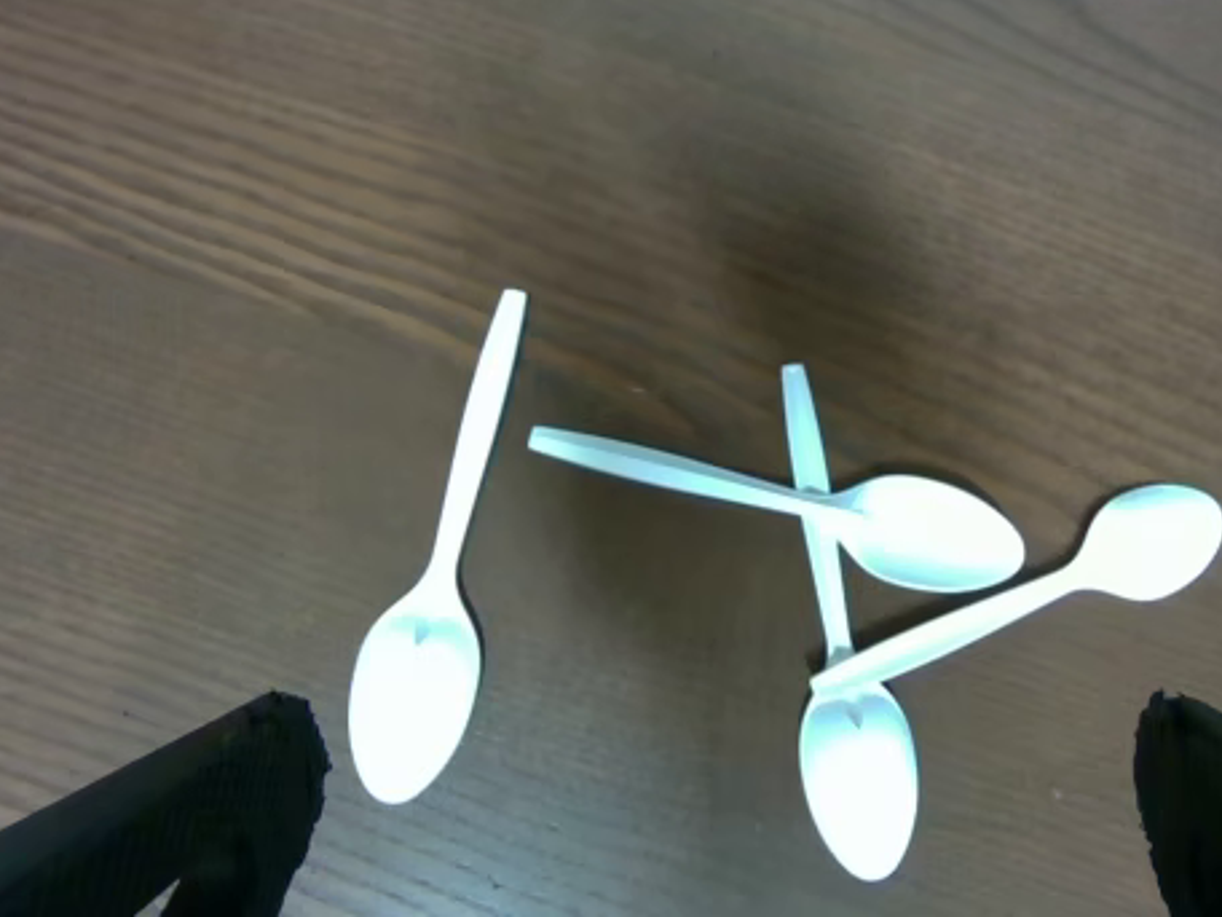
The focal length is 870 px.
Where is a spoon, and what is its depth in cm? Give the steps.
Location: (419, 663)
Opposite edges: (381, 801), (524, 298)
Size in the image = sqrt((524 - 381)^2 + (801 - 298)^2) = 523 px
Physical size: about 16.9 cm
Depth = focal length * physical size / size in the image = 870 * 16.9 / 523 = 28.1 cm
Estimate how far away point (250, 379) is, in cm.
29.2
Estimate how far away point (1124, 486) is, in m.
0.32
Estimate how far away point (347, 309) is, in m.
0.30
